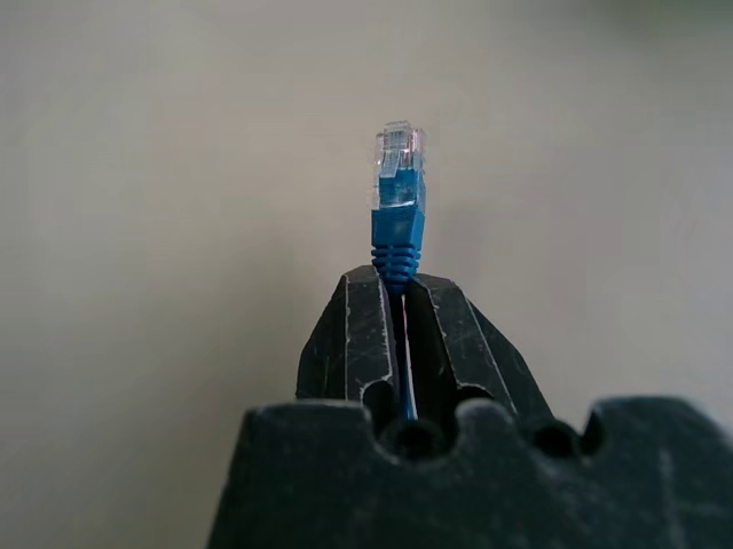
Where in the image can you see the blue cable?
(397, 221)

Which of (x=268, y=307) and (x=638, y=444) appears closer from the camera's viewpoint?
(x=638, y=444)

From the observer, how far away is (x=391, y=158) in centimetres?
10.4

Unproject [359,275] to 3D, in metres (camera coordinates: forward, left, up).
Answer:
(0.098, 0.000, 0.000)

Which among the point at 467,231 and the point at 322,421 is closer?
the point at 322,421

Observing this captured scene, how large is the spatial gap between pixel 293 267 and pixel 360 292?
5.3 centimetres

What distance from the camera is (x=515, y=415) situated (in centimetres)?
6.2

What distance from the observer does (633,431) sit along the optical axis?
0.191 feet

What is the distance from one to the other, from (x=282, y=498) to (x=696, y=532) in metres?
0.043

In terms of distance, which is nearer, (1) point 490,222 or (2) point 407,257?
(2) point 407,257

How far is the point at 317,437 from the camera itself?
5.8cm

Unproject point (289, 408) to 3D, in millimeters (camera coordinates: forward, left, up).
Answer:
(62, 10, -19)

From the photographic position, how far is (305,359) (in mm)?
73

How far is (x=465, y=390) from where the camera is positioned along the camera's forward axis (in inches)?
2.47

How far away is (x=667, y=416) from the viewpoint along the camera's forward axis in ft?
0.198

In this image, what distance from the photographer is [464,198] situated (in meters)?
0.128
